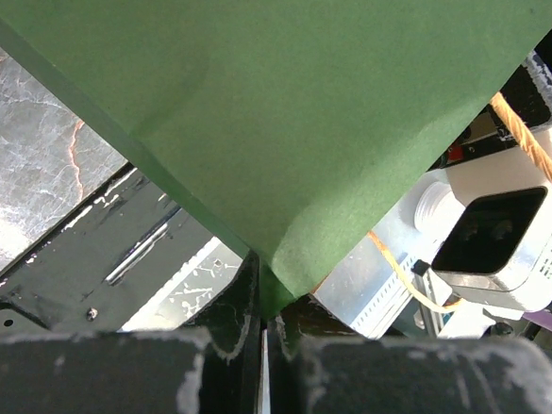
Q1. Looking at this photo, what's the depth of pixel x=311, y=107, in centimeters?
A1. 11.3 centimeters

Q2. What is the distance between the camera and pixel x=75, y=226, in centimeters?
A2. 32.7 centimeters

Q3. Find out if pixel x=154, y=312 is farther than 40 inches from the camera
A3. no

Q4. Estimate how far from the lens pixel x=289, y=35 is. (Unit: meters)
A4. 0.111 meters

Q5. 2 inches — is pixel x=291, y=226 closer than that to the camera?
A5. no

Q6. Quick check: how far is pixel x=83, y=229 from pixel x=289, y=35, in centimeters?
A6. 28.1 centimeters

